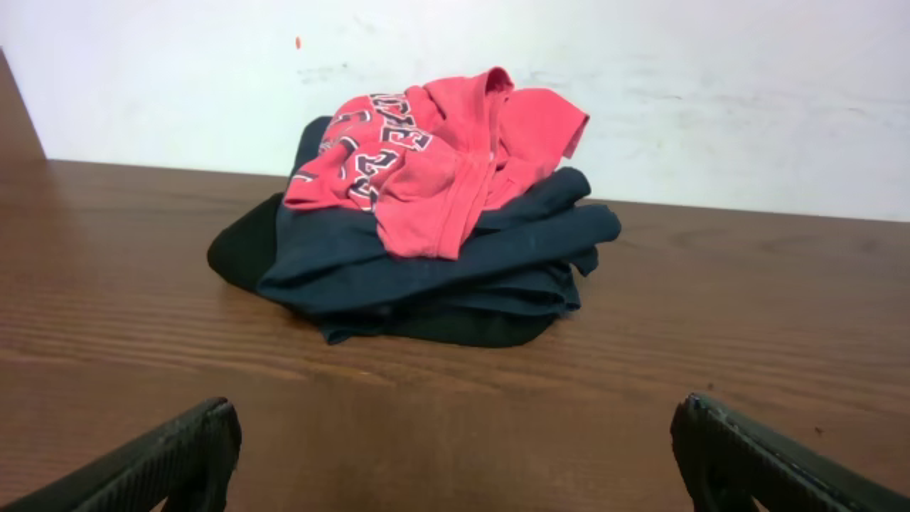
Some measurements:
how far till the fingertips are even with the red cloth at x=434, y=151 296 mm
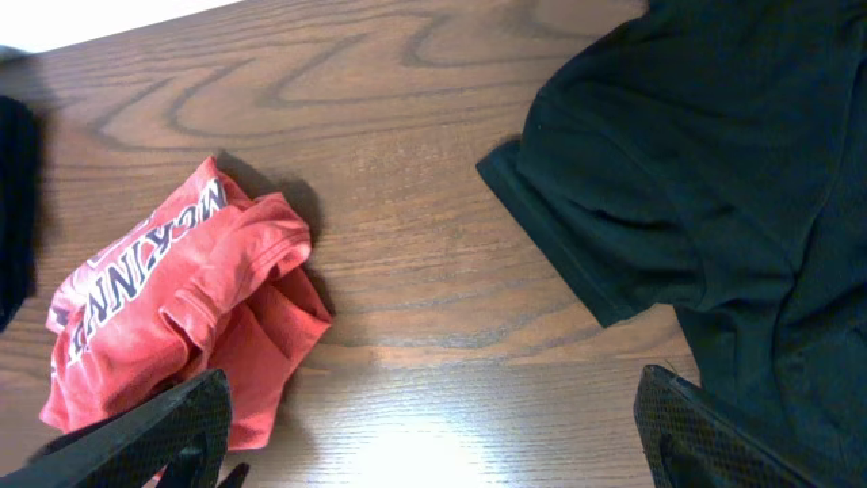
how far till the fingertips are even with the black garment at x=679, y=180 218 mm
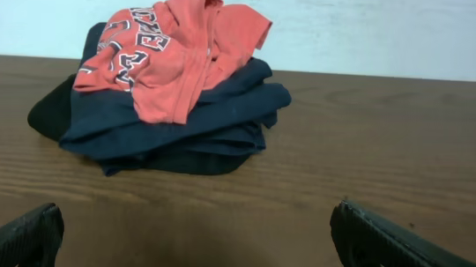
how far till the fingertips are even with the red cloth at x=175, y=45 298 mm
